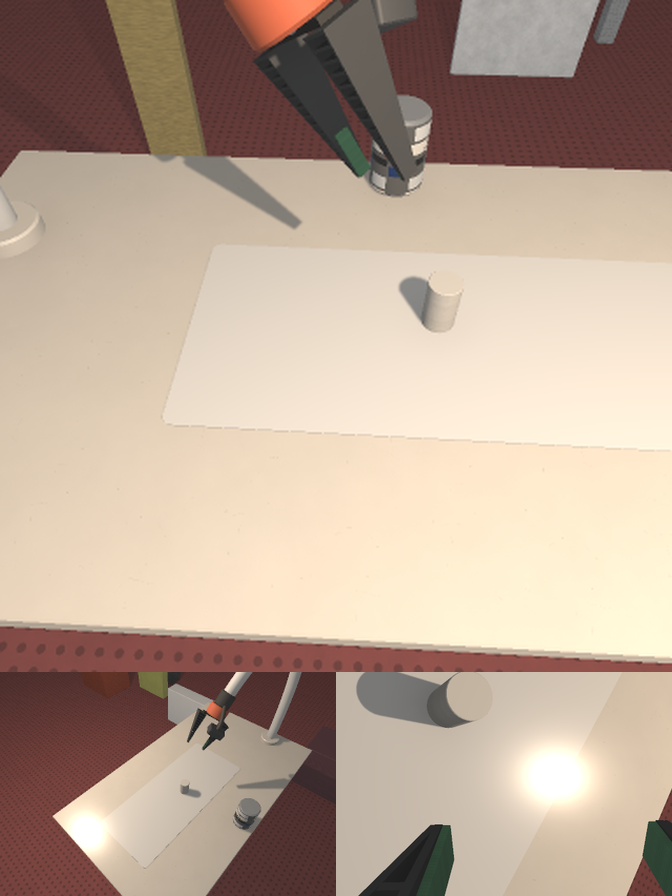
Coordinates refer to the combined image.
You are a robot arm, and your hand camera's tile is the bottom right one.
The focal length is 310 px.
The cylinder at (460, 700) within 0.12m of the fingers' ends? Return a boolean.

false

